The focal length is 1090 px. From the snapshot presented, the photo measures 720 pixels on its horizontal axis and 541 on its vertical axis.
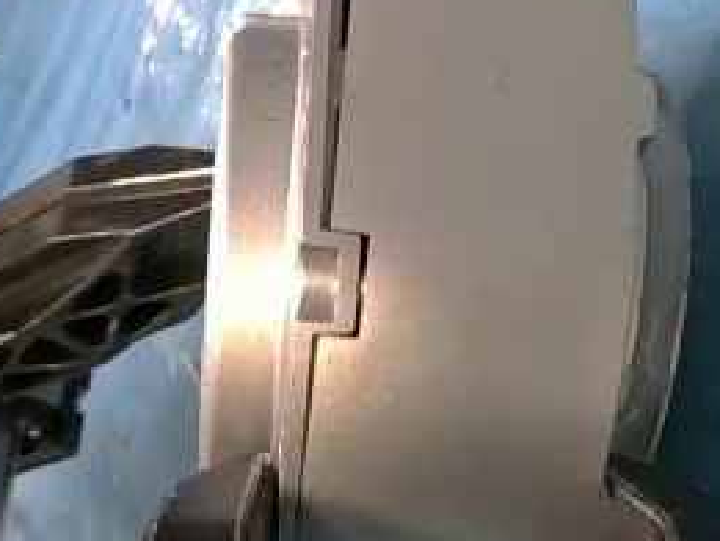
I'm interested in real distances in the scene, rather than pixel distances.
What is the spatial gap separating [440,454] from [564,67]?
3.3 centimetres

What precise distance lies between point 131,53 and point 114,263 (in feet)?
0.819

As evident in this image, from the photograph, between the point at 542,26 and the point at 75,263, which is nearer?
the point at 542,26

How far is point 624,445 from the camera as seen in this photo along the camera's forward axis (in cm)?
9.2

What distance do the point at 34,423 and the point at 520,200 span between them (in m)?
0.132

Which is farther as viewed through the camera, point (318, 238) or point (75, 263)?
point (75, 263)

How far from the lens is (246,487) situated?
0.083 m

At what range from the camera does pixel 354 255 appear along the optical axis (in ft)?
0.278

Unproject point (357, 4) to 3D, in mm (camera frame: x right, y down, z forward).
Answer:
(0, -22, 92)

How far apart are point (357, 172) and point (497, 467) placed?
26 millimetres

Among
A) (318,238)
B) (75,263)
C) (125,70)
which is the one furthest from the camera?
(125,70)

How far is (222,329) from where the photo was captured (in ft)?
0.315

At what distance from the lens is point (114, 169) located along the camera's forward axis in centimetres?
16.1

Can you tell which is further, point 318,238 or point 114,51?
point 114,51

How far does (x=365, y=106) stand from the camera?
0.088 meters

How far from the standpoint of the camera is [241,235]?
9.7 centimetres

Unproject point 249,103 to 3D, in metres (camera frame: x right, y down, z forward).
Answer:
(-0.010, -0.015, 0.101)

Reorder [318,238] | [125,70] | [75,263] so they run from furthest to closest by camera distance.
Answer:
1. [125,70]
2. [75,263]
3. [318,238]

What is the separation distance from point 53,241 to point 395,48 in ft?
0.270

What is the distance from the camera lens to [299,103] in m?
0.092

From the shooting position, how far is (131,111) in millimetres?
365

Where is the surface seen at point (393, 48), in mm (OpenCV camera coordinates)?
(3, -18, 90)

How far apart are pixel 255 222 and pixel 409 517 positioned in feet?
0.096
